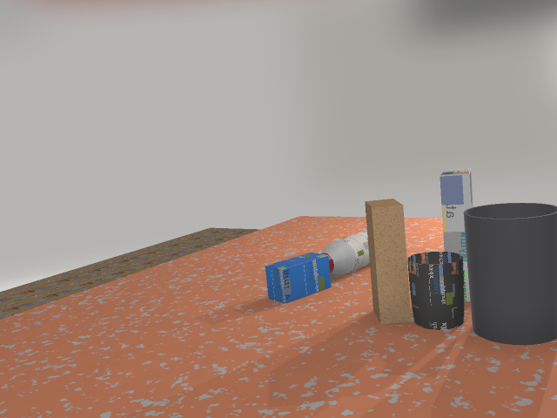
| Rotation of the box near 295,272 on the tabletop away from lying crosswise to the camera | 40 deg |
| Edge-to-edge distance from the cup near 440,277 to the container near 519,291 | 0.6 cm |
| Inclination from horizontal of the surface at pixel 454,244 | 90 deg |
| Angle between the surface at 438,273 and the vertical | 0 deg |
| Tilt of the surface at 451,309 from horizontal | 87 deg |
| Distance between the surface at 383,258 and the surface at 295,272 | 15.3 cm |
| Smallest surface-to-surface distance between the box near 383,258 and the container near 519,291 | 5.9 cm |
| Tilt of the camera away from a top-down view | 82 deg |
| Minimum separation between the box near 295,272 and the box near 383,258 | 10.6 cm |
